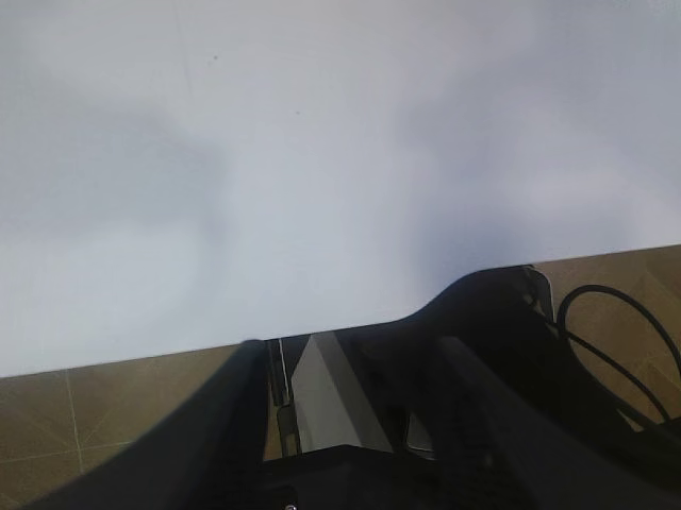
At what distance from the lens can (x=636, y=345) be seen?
1.200 m

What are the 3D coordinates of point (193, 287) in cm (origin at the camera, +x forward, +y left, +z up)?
(29.8, 8.4, -2.8)

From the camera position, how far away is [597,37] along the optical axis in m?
0.326

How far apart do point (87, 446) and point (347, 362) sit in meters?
0.554

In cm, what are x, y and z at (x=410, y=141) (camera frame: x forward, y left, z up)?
(31.2, -4.1, 5.7)

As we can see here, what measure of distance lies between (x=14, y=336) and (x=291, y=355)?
70.1 centimetres

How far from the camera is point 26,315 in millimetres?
285

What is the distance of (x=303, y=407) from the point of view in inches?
35.48

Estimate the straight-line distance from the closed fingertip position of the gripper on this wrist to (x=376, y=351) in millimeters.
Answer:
631

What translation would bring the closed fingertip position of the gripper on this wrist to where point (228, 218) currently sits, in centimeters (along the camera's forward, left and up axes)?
(17.8, 6.6, 4.3)

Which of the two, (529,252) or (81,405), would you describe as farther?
(81,405)

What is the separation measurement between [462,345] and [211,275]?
0.692 ft

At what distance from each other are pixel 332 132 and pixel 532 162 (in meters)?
0.127

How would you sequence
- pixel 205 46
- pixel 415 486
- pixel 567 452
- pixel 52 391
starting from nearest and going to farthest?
pixel 567 452, pixel 205 46, pixel 415 486, pixel 52 391

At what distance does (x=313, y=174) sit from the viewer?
30.4cm

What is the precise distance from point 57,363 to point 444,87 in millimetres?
270

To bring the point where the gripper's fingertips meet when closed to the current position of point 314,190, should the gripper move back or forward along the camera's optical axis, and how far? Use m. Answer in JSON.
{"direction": "forward", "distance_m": 0.184}

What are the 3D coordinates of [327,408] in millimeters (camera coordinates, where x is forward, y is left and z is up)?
(761, 20, -248)

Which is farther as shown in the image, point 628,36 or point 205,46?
point 628,36

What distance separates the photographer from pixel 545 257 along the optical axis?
1.100 feet

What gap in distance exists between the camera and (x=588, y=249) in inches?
13.38

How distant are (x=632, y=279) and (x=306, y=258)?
42.26 inches

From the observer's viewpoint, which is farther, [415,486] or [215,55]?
[415,486]

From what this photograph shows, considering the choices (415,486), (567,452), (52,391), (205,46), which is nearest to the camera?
(567,452)

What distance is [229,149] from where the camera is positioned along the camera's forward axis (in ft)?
0.966

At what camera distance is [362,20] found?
0.300 m

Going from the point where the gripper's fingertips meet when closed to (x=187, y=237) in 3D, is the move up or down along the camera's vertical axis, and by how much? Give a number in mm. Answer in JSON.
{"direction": "up", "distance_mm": 32}
